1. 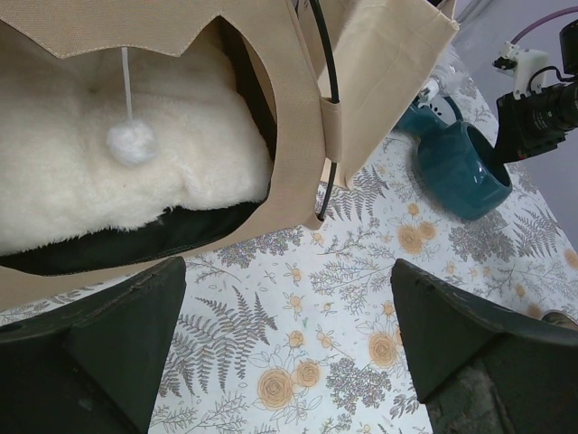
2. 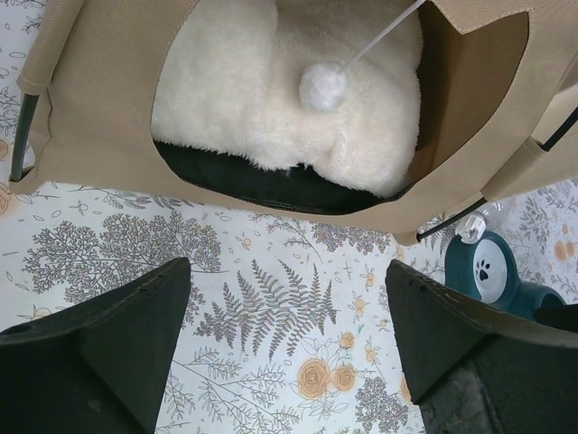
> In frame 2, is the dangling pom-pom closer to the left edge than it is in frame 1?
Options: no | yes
no
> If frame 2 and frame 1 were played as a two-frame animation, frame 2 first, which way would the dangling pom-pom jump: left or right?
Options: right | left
left
